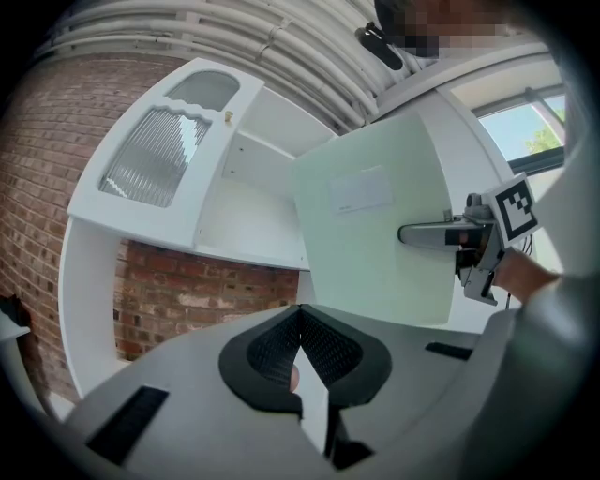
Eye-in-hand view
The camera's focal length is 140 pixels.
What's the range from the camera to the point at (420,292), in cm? It's roughly 16.3 centimeters from the lens.
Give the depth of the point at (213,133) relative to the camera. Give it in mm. It's roughly 250 millimeters from the lens.
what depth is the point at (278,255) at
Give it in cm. The point at (278,255) sits about 59.5 centimeters away.
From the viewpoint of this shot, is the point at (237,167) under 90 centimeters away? Yes.
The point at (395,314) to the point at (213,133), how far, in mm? About 512 millimeters apart.
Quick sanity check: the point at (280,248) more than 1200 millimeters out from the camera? No.
